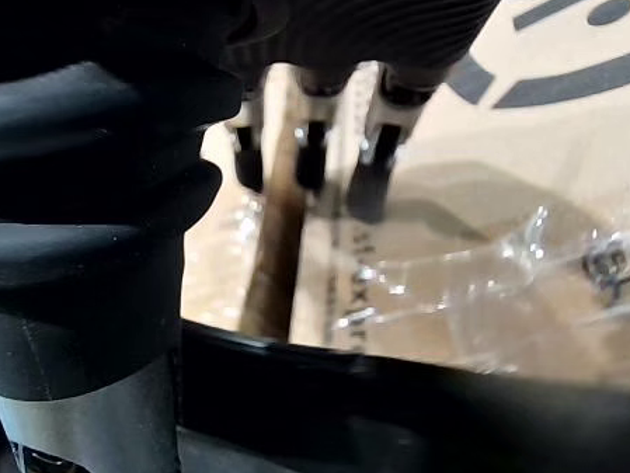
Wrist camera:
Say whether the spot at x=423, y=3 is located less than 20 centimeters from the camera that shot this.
yes

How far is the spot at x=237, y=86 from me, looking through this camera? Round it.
7 centimeters

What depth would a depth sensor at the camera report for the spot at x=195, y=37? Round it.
6 centimeters

